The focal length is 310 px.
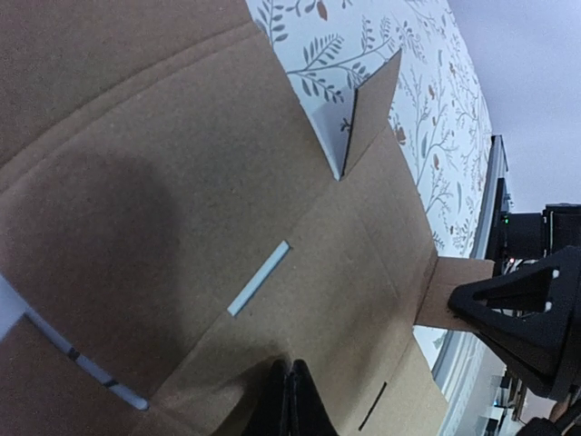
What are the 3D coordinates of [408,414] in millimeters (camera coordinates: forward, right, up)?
(167, 80, -135)

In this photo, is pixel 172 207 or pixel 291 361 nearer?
pixel 172 207

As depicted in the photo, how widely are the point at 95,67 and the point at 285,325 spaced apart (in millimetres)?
95

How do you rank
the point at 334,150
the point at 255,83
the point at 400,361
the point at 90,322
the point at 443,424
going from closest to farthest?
the point at 90,322, the point at 255,83, the point at 334,150, the point at 400,361, the point at 443,424

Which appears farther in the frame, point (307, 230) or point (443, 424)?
point (443, 424)

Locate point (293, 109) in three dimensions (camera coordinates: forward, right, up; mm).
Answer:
(106, 2, 37)

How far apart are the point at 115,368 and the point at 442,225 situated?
209 millimetres

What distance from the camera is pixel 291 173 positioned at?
0.10 meters

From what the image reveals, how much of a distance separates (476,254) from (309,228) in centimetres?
25.5

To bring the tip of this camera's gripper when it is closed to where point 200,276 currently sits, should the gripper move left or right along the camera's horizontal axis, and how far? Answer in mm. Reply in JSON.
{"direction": "left", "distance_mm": 24}

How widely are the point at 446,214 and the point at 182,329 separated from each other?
0.20 meters

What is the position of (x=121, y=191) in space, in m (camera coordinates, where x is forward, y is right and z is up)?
(0.066, -0.040, 0.005)

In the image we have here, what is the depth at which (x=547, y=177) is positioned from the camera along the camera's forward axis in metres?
0.46

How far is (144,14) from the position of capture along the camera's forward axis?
6.8 centimetres

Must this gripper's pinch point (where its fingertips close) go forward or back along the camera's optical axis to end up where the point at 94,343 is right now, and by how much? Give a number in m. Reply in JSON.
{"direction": "back", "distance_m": 0.034}

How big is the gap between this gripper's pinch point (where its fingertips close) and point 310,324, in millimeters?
20

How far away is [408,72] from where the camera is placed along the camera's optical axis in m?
0.18

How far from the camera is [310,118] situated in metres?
0.11

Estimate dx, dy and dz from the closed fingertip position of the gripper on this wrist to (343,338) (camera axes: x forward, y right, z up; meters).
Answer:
(0.026, 0.022, 0.001)

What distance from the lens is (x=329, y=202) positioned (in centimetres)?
11.6

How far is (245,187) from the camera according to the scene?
91 mm

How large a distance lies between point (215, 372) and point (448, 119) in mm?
252

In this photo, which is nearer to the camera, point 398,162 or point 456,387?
point 398,162

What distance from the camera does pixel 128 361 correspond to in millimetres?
64

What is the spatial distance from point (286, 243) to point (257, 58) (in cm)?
6.3

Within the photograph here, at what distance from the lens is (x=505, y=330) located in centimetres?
11.2

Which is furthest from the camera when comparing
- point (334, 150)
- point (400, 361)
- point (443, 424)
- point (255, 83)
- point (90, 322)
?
point (443, 424)
